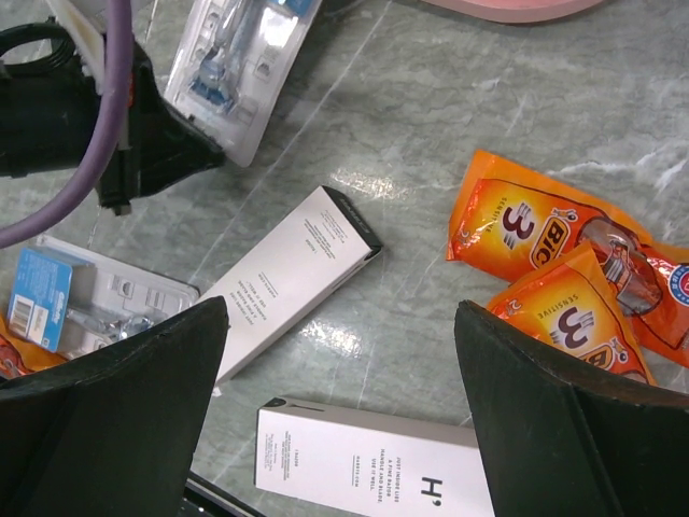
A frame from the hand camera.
[request] If the pink board at (510, 15) were pushed a little toward the left edge of the frame, would it get farther from the centre?
(A) yes
(B) no
[reply] B
[request] To slide the pink board at (510, 15) to the nearest side edge of the photo, which way should it move, left or right?
(A) left
(B) right
[reply] B
